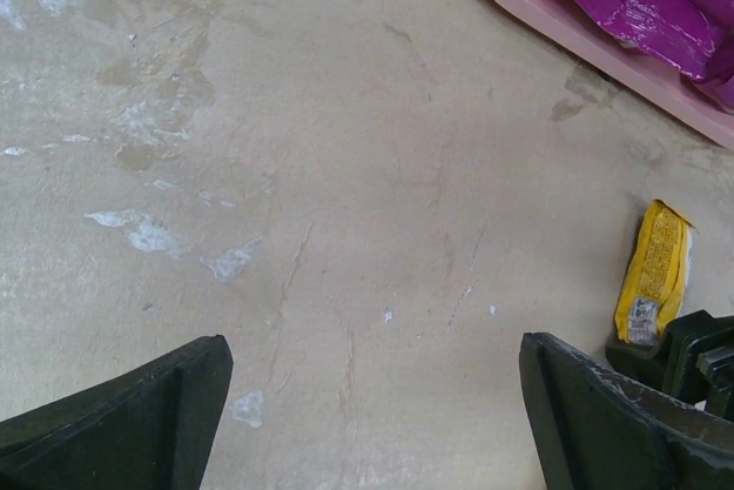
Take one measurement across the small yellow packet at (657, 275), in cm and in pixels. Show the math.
Real span ≈ 4.4 cm
Opposite edges: (629, 267), (686, 284)
Span in the image = √((686 - 629)² + (284 - 267)²) = 59 px
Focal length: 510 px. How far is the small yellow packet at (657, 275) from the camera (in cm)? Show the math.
Distance from the camera = focal length · real span / span in the image = 510 · 4.4 / 59 = 38.0 cm
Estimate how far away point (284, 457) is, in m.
0.246
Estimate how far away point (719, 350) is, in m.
0.271
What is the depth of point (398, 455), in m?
0.274
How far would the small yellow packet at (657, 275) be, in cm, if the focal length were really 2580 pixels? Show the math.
Distance from the camera = focal length · real span / span in the image = 2580 · 4.4 / 59 = 192.4 cm
